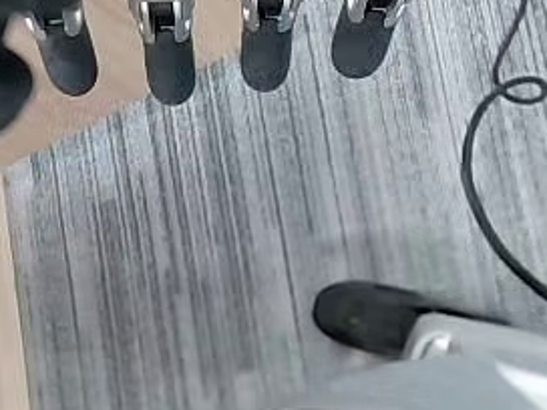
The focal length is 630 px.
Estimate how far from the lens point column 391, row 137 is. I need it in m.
0.649 metres.
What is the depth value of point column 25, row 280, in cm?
72.8 centimetres.
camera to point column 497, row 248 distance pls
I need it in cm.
62.0 centimetres.
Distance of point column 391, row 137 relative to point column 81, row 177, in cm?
34.3 centimetres.
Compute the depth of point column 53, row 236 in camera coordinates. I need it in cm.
72.6 centimetres.
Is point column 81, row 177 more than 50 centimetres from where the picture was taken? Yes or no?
Yes.
